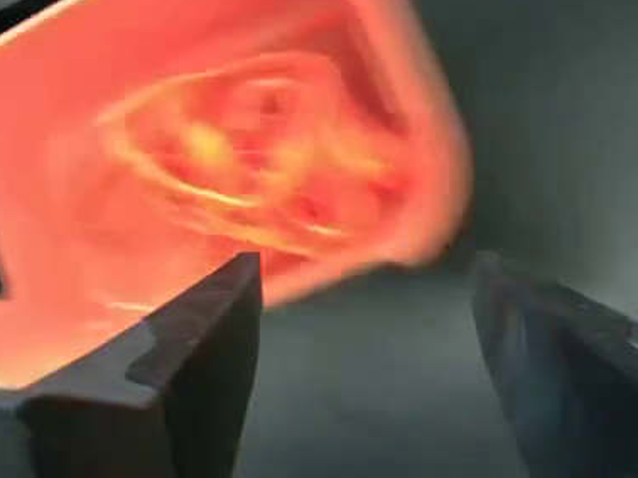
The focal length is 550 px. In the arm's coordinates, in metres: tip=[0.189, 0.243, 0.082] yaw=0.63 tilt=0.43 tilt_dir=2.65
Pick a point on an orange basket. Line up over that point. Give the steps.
Orange basket: at (206, 115)
Going straight down, the gripper lands at: (388, 250)
Offset right in the picture ≈ -0.060 m
Offset up in the picture ≈ 0.043 m
Picture right, in the arm's axes = (cos(yaw), sin(yaw)) = (cos(0.63), sin(0.63)) = (0.808, 0.589)
Picture up, in the arm's axes = (-sin(yaw), cos(yaw)) = (-0.589, 0.808)
Move = offset right · picture right + offset up · picture up = -0.060 · (0.808, 0.589) + 0.043 · (-0.589, 0.808) = (-0.074, -0.001) m
Goal = tip + move = (0.189, 0.243) + (-0.074, -0.001) = (0.115, 0.242) m
Length of the move = √((-0.074)² + (-0.001)²) = 0.074 m
Already lined up (within 0.02 m)? 0.074 ≥ 0.02, so no
